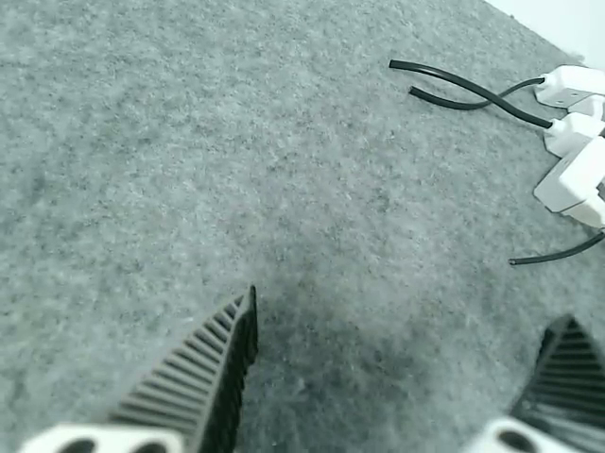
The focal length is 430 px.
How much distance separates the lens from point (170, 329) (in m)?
0.161

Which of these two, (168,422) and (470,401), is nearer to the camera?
(168,422)

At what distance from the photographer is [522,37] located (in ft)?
1.243

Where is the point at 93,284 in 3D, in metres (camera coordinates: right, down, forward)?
(-0.076, 0.021, 0.157)

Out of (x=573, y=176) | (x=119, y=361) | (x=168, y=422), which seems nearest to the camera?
(x=168, y=422)

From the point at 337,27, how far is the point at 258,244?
172mm

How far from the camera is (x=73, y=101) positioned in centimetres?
18.5

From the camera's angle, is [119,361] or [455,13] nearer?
[119,361]

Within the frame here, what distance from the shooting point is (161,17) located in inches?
8.84

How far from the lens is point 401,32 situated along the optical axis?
1.012 ft

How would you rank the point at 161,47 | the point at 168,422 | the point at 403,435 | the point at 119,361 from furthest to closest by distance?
the point at 161,47
the point at 403,435
the point at 119,361
the point at 168,422

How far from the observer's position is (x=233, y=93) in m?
0.222

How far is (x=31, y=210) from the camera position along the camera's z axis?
160mm

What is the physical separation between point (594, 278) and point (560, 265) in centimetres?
2.9

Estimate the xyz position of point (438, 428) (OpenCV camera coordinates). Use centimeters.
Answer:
(6.0, 8.8, 18.6)

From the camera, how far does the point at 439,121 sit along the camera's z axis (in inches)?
11.02

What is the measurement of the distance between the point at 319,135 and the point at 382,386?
0.131 metres

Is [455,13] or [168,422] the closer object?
[168,422]

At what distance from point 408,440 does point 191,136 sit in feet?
0.542

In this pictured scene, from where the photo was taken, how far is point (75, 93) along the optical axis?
0.614 feet

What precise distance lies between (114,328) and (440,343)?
5.70 inches

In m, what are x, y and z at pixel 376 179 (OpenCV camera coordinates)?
(0.042, -0.027, 0.235)
